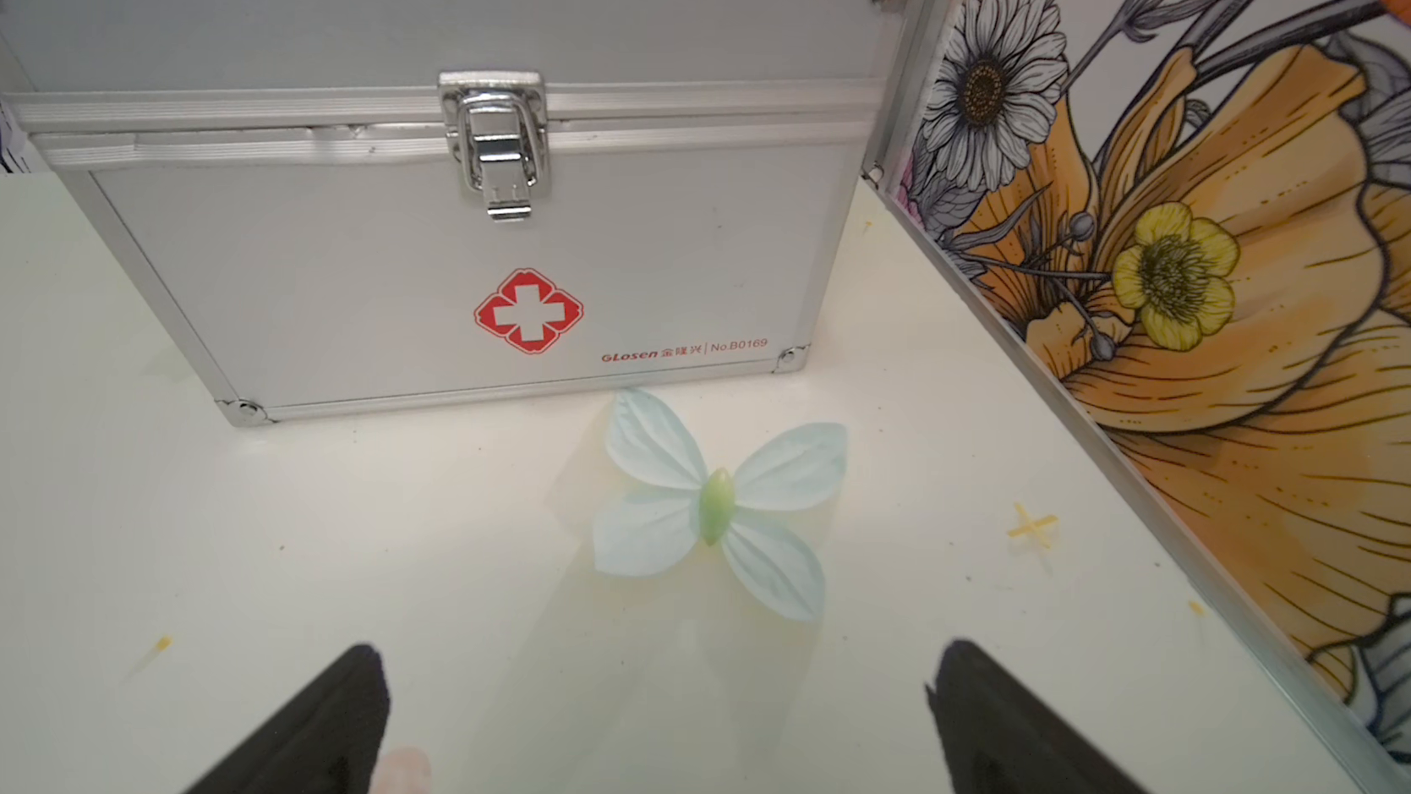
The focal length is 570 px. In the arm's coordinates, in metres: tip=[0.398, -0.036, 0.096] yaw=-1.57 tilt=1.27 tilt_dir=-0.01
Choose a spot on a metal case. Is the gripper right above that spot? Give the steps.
Metal case: pixel (451, 140)
Spot straight below the gripper: (651, 789)
Offset right in the image: about -0.066 m
Offset up in the image: about 0.129 m
Image right, in the arm's axes = (cos(yaw), sin(yaw)) = (cos(-1.57), sin(-1.57)) = (0.001, -1.000)
Image up, in the arm's axes = (-sin(yaw), cos(yaw)) = (1.000, 0.001)
Move = offset right * image right + offset up * image up = -0.066 * (0.001, -1.000) + 0.129 * (1.000, 0.001) = (0.129, 0.066) m
New position = tip + move = (0.398, -0.036) + (0.129, 0.066) = (0.527, 0.030) m
Length of the move = sqrt(0.129^2 + 0.066^2) = 0.145 m
Lined up (within 0.02 m)? 0.145 >= 0.02, so no
